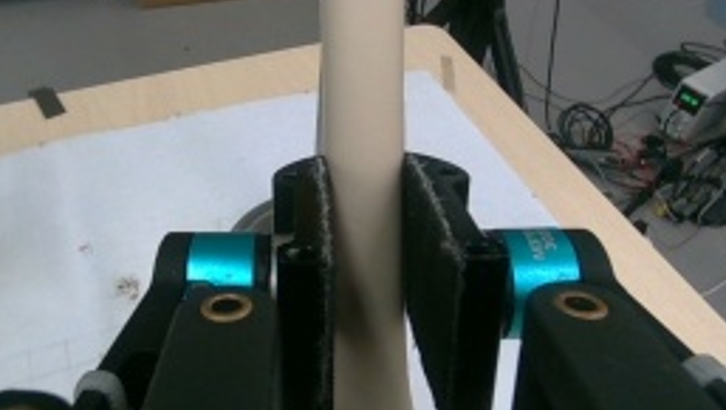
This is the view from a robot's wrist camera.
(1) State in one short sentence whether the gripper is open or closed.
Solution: The gripper is closed around a cream-coloured pole.
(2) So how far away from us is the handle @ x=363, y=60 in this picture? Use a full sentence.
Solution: From the viewpoint of this photo, the handle @ x=363, y=60 is 9.8 cm away.
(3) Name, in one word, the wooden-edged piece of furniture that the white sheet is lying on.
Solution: Table
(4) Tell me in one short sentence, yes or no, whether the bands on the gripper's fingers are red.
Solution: No, the bands are teal blue.
